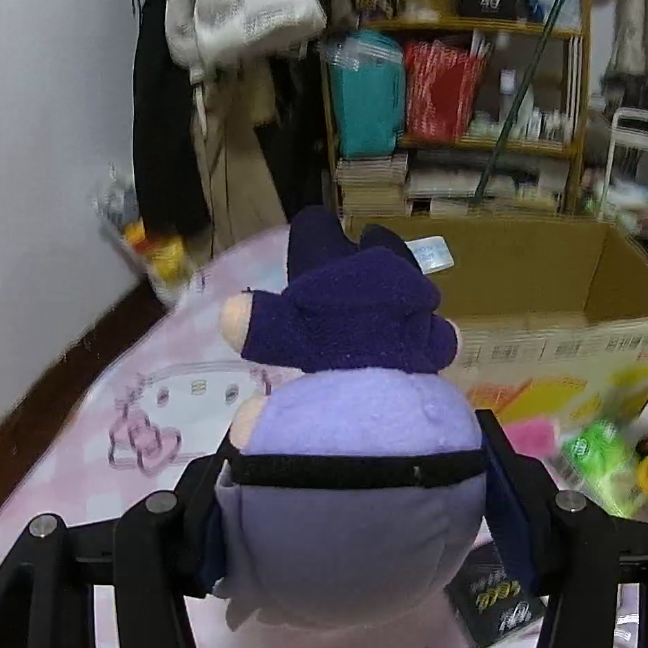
**Question:** Quick one: is the purple doll under 3.9 cm wide?
A) Yes
B) No
**Answer:** B)

**Question:** Is the box at (561,309) or the green packet the nearer one?
A) the box
B) the green packet
**Answer:** B)

**Question:** What's the distance to the purple doll from the camera position?
A) 32.2 cm
B) 7.0 cm
C) 69.1 cm
D) 15.1 cm
**Answer:** B)

